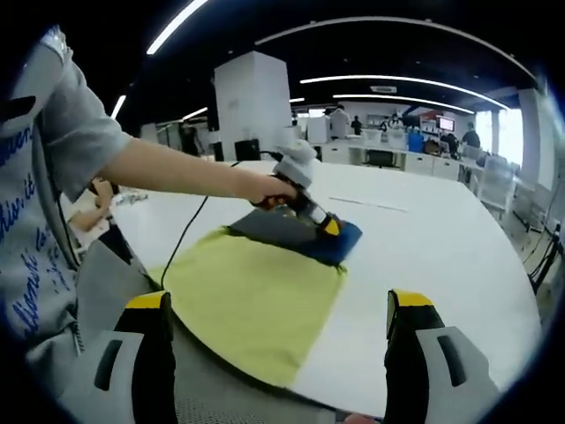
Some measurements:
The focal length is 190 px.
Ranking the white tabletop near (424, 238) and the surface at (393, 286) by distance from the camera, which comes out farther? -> the white tabletop near (424, 238)
